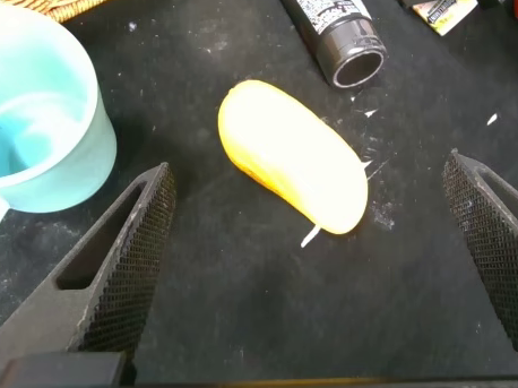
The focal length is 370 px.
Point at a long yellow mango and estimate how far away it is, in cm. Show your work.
Position in the image: (292, 156)
Endpoints: (223, 102), (366, 205)
Span in pixels = √((366 − 223)² + (205 − 102)²) = 176 px
True span ≈ 11.5 cm
Distance = focal length × true span / span in pixels = 370 × 11.5 / 176 = 24.2 cm
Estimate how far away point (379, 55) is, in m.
0.275
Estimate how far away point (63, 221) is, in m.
0.223
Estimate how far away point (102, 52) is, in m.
0.255
